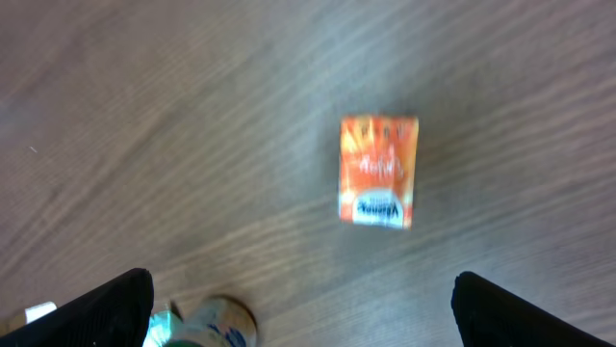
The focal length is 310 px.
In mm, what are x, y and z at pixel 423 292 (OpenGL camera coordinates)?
(94, -96, -246)

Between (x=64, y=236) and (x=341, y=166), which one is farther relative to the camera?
(x=64, y=236)

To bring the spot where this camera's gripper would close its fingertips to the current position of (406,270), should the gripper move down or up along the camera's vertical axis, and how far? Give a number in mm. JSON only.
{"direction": "down", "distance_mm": 43}

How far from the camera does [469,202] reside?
0.735 ft

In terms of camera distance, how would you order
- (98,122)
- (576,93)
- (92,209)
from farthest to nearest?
(92,209) > (98,122) > (576,93)

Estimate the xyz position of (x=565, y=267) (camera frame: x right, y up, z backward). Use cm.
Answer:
(18.4, -6.7, -21.8)

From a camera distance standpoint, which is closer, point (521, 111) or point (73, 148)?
point (521, 111)

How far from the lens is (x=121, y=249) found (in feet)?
1.017

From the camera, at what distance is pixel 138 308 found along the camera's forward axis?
3.43 inches

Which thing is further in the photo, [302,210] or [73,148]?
[73,148]

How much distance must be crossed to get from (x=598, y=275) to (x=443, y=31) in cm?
19.9

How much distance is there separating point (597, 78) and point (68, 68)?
0.405m

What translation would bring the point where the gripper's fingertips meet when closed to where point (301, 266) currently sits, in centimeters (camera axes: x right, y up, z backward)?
(-0.3, -4.6, -17.2)

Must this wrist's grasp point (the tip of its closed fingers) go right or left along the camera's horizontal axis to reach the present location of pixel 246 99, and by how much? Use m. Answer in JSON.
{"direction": "left", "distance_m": 0.046}

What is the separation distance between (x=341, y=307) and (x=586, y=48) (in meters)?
0.250

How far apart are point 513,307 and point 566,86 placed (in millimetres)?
193

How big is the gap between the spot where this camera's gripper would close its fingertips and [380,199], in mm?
129

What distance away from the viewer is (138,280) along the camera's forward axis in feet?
0.286

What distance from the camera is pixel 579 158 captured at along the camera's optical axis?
0.664 feet

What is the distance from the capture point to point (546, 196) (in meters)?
0.211

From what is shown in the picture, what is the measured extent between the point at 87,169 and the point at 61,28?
12.6 centimetres

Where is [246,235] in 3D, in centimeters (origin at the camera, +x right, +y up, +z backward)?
(-5.1, -5.6, -27.3)

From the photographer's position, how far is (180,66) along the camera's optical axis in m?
0.253

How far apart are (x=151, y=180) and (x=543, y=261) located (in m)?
0.322

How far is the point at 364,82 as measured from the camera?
22.3 centimetres

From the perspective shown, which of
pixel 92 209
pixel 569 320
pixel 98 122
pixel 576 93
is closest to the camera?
pixel 576 93

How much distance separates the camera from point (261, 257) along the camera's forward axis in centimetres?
27.4
